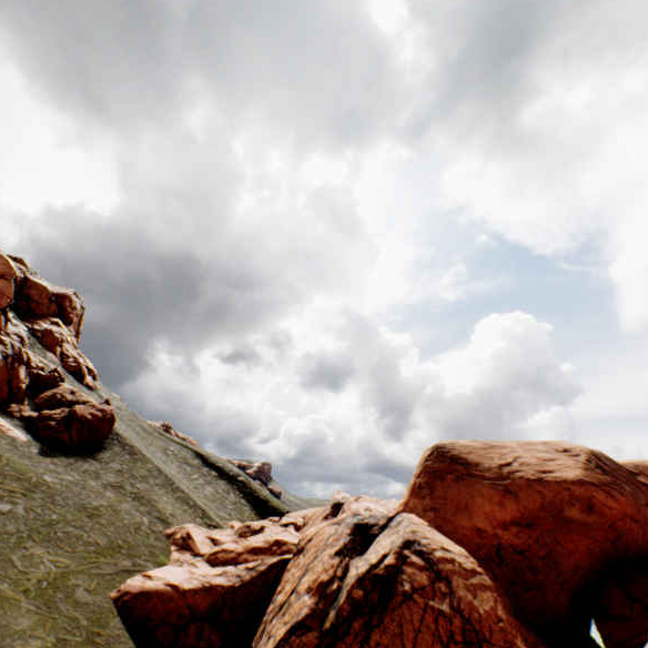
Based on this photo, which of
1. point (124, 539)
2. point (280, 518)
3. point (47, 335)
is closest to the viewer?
point (124, 539)

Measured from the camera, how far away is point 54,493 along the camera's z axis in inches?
946

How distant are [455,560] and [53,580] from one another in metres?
19.9

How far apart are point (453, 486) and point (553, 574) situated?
17.5 feet

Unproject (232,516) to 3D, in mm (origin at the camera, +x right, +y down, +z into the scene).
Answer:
(-12716, 26732, 48175)

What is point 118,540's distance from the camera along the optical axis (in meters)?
23.2

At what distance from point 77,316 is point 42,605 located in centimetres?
5373

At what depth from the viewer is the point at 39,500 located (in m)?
22.4

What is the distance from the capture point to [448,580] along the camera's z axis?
14.4 m

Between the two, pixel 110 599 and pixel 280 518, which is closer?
pixel 110 599

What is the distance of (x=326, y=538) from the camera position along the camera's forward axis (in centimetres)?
1960

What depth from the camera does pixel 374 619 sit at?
46.3ft

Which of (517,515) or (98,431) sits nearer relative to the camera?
(517,515)

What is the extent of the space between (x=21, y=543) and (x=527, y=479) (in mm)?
27011

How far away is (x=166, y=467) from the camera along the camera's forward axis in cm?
4621

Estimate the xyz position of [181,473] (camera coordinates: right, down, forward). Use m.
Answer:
(-20.95, 21.99, 51.00)

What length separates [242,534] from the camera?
2753cm

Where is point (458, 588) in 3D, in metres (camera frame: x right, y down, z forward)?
(5.36, 10.61, 14.11)

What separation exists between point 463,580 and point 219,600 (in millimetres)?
13702

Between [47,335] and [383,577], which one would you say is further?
[47,335]

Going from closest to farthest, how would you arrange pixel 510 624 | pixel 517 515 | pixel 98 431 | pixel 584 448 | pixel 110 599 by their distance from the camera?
pixel 510 624, pixel 517 515, pixel 110 599, pixel 584 448, pixel 98 431

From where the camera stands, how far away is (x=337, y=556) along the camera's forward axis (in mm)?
17017

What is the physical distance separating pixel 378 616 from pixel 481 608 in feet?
13.0
